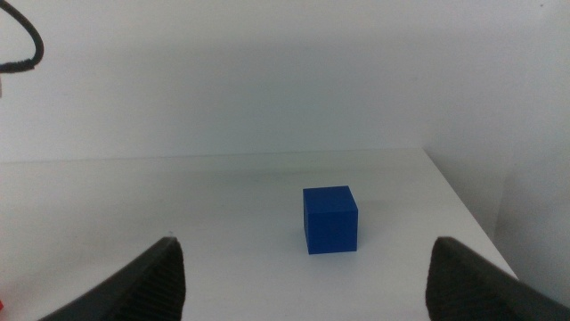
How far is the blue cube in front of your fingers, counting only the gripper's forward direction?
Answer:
approximately 0.250 m
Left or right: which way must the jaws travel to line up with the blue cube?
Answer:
right
